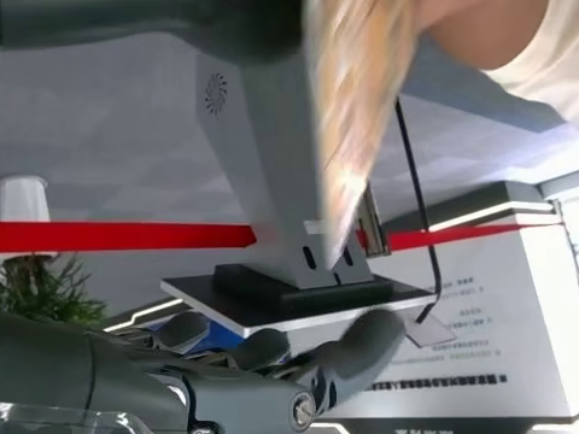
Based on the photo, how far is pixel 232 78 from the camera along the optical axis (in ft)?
3.604

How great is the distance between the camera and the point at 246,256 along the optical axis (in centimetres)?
108.8

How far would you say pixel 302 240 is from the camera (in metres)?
0.995

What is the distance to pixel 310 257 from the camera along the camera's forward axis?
98.5 cm

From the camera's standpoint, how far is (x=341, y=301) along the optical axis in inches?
37.21

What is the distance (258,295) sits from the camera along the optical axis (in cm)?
95.1

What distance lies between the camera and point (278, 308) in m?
0.900

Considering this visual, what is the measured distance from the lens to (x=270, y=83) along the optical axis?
3.456 feet

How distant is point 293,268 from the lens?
95.8 centimetres
